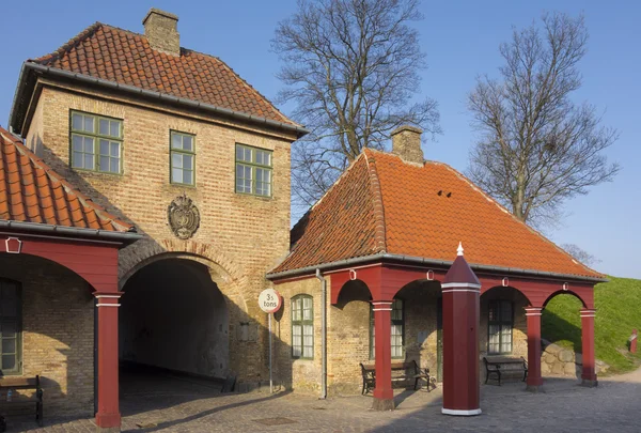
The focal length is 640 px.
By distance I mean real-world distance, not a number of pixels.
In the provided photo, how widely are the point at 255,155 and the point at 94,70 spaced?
471 cm

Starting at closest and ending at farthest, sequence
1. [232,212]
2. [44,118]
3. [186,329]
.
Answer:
[44,118], [232,212], [186,329]

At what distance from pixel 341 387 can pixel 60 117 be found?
9112mm

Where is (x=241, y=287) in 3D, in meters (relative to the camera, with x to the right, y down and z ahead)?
(-2.09, 1.87, 16.98)

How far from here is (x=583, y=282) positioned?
19.1 meters

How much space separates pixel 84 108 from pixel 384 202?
7705 millimetres

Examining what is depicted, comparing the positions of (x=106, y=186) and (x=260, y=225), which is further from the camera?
(x=260, y=225)

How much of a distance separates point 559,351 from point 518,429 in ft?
37.7

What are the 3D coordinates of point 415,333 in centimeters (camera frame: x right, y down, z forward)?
(261, 322, 1764)

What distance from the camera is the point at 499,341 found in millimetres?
19859

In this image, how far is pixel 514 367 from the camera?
19.7m

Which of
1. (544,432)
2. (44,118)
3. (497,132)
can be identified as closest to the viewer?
(544,432)

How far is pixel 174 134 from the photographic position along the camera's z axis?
16.0m

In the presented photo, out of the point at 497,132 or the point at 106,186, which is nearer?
the point at 106,186

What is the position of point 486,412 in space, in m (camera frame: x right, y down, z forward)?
(3.40, 4.00, 13.09)

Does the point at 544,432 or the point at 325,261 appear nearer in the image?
the point at 544,432

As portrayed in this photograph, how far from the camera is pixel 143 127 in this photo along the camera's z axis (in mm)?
15367

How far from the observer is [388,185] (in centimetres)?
1795

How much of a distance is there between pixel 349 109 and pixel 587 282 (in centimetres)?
1334

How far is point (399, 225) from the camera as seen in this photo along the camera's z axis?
16.1 m

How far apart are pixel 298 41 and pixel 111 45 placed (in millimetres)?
13625

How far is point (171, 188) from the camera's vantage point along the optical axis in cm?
1573

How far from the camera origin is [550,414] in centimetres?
1293
